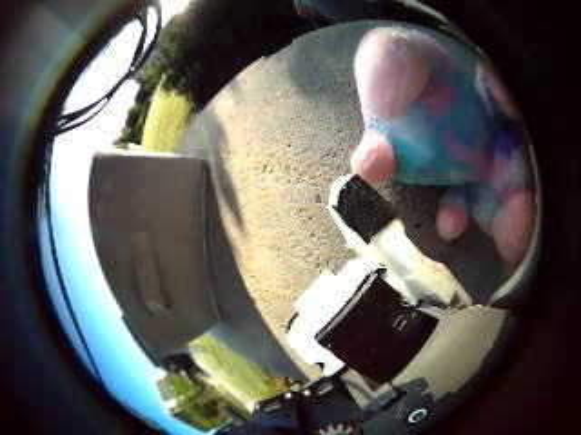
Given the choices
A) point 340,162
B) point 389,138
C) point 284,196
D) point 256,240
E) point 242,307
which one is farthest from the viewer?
point 242,307

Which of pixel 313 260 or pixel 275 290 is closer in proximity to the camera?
pixel 313 260

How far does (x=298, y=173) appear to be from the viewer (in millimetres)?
113

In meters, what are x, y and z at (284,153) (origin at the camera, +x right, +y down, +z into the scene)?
(-0.005, -0.055, 0.117)

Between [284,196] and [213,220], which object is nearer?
[284,196]

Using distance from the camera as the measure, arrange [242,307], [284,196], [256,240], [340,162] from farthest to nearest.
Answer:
[242,307]
[256,240]
[284,196]
[340,162]

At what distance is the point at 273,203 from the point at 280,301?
0.11 m

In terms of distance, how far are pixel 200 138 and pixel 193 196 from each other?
4.24 inches

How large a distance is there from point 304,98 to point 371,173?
10.1 centimetres

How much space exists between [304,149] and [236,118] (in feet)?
0.35

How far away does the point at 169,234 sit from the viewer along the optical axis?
0.14m

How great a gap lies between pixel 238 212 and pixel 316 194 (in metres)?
0.09

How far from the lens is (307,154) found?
107mm

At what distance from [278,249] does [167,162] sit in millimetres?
167

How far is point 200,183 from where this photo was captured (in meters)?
0.17

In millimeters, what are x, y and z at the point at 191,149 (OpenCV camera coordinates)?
(-181, -121, 207)

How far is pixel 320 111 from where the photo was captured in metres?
0.10

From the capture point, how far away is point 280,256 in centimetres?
13.2

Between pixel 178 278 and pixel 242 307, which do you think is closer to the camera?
pixel 178 278

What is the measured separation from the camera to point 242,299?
0.17 metres

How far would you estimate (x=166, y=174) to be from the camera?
0.13 meters

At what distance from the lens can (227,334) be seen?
9.98 inches

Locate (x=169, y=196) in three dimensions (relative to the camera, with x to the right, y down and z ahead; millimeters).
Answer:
(-147, -22, 135)
